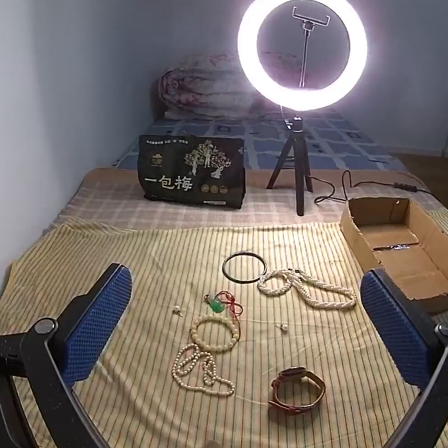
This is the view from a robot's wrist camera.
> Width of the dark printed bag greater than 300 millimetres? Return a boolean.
false
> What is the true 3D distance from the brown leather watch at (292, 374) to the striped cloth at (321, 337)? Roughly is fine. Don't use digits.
seventy-eight millimetres
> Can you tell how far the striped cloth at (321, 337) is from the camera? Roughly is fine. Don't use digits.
three hundred twenty-one millimetres
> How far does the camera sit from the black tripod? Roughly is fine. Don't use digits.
five hundred seventy-seven millimetres
